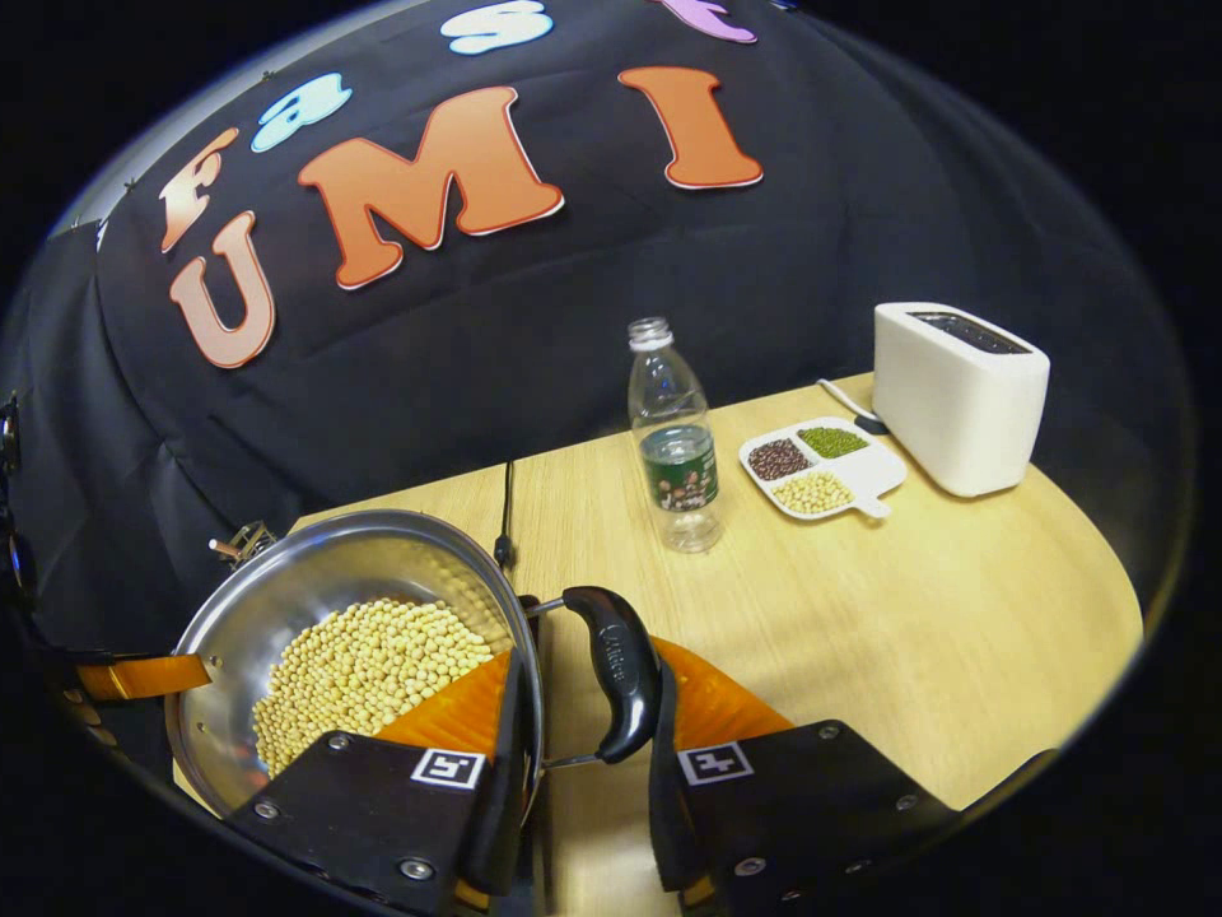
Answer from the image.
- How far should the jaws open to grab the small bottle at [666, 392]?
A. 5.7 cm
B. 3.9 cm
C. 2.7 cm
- A. 5.7 cm
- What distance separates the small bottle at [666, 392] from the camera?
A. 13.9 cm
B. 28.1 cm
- B. 28.1 cm
